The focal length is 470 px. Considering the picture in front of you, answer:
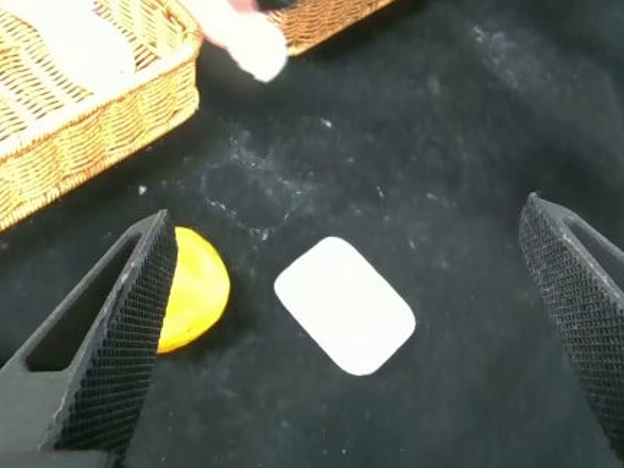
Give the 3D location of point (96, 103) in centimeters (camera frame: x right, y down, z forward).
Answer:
(-12.7, -7.7, 27.3)

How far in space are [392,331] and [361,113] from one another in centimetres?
19.4

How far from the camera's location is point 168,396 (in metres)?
0.27

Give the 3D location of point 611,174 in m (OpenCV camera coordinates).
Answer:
(0.282, -0.056, 0.436)

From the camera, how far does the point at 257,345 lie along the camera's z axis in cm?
29.7

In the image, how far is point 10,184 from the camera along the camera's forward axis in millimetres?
270

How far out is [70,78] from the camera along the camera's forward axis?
34.2cm

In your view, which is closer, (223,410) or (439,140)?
(223,410)

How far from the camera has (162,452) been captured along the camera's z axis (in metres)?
0.26

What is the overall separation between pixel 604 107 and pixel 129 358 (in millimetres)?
532

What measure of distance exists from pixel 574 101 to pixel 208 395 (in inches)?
17.49

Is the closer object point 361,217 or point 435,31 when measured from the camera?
point 361,217

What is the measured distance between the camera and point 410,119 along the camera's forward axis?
41.3cm

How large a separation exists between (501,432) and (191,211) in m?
0.26

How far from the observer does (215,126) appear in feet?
1.20

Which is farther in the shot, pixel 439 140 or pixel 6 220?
pixel 439 140

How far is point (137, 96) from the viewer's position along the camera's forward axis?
0.986 ft

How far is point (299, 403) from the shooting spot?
28.7 centimetres

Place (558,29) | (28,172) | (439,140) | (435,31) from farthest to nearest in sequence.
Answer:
(558,29), (435,31), (439,140), (28,172)

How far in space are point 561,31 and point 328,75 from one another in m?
0.30

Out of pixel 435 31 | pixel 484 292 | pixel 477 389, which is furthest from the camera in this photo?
pixel 435 31

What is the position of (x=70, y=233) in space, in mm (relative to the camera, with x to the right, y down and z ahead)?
(-158, 0, 302)

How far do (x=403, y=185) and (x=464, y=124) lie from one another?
10.0cm
